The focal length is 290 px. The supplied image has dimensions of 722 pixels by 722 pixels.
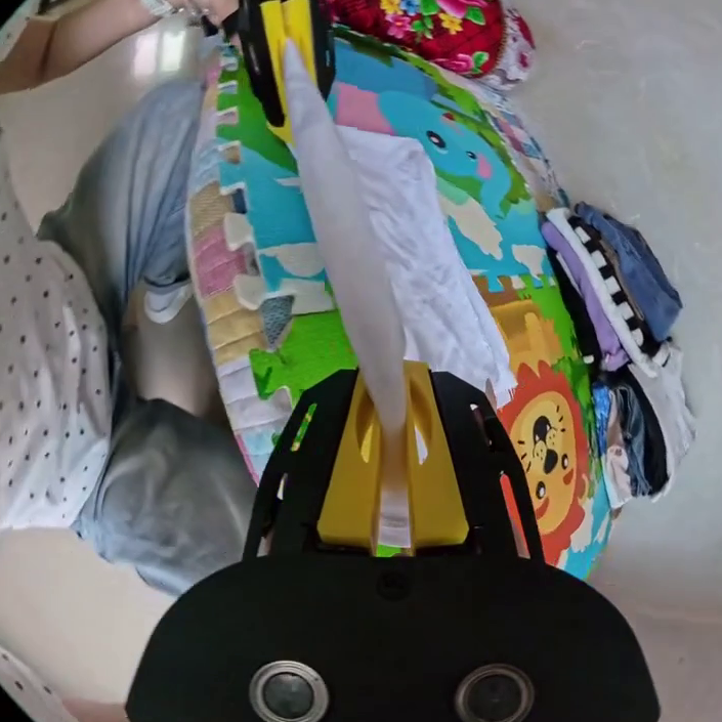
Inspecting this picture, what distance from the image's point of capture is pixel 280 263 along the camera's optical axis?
280mm

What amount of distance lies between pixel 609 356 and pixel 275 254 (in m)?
0.687

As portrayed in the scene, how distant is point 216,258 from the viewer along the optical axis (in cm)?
28.3

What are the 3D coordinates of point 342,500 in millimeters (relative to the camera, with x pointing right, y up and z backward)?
(-5, -34, -66)

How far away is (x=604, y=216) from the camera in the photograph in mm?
601

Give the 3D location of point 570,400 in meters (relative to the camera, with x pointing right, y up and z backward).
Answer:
(0.436, -0.084, -0.495)

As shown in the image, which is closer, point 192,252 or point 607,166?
point 192,252

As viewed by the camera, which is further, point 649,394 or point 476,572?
point 649,394

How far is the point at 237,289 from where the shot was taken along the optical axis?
26.0 centimetres

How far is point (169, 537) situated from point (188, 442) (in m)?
0.152

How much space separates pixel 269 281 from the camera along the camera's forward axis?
0.894 ft

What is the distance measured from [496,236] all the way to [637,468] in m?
0.627

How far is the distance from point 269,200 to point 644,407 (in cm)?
80.8

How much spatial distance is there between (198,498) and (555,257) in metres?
0.838

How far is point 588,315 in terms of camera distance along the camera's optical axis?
0.520 meters

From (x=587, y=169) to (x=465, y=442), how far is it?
1097 millimetres

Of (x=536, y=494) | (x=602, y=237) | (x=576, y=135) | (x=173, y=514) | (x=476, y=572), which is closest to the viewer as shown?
(x=476, y=572)

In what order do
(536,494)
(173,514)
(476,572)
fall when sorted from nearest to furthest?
(476,572) → (173,514) → (536,494)

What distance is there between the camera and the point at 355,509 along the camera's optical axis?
0.210 ft

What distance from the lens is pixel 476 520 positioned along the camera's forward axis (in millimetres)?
57

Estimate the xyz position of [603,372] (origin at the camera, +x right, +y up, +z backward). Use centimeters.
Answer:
(60.0, -2.8, -55.2)

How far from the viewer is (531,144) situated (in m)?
0.722

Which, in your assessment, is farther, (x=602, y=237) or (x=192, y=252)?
(x=602, y=237)
